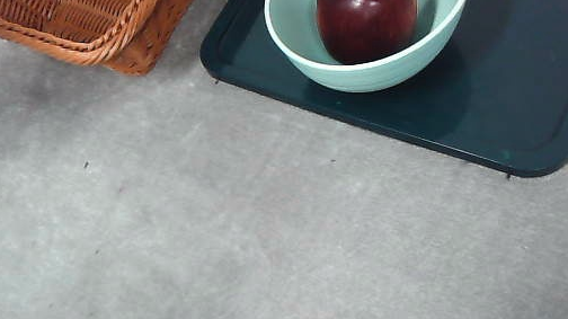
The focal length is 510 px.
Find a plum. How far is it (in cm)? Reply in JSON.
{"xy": [366, 7], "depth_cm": 29.1}
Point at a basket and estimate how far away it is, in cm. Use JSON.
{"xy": [78, 6], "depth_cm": 46.0}
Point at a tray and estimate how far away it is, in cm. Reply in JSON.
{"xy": [516, 95], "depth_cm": 30.2}
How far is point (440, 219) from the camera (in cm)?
29.6
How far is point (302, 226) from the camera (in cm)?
32.2
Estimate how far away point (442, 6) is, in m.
0.31
